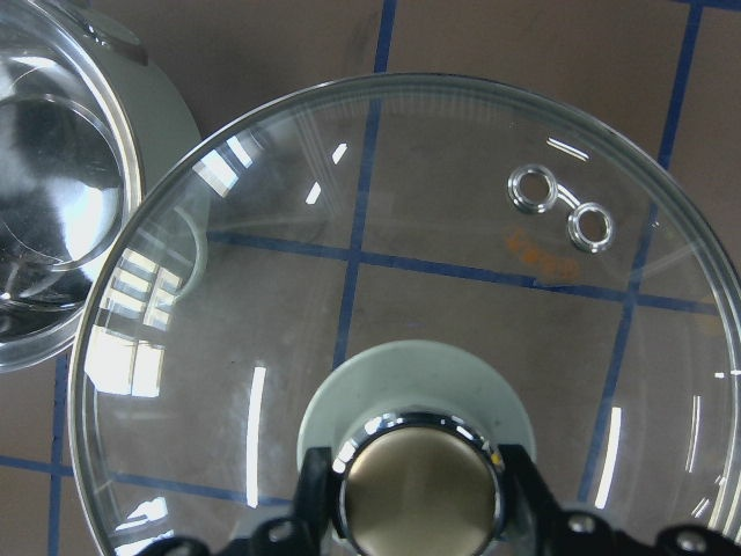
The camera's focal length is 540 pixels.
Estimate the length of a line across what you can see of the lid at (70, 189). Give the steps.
Real size ≈ 18.3 cm
Edges: (70, 33), (70, 342)
Size in the image = 342 − 33 = 309 px
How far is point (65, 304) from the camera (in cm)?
38.9
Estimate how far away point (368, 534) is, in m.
0.132
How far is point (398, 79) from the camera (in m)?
0.190
